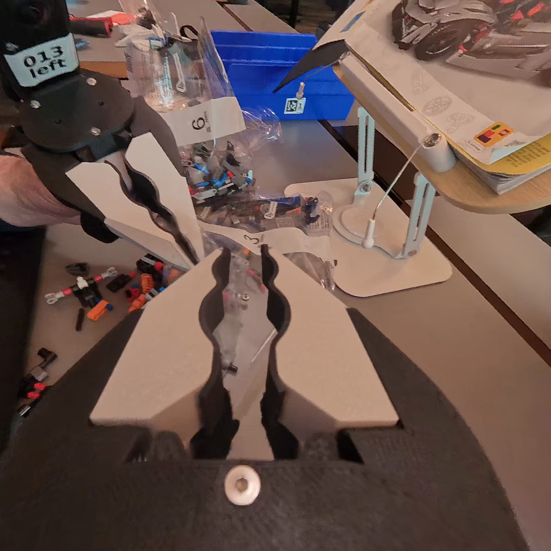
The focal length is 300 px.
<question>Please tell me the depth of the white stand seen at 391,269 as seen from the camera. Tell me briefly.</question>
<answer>16 inches, roughly.</answer>
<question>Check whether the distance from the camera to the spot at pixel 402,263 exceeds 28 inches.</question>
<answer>Nope</answer>
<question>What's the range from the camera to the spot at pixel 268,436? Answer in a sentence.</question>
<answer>I'd estimate 10 inches.</answer>
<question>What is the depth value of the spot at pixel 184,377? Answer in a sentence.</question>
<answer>The depth is 3 inches.</answer>
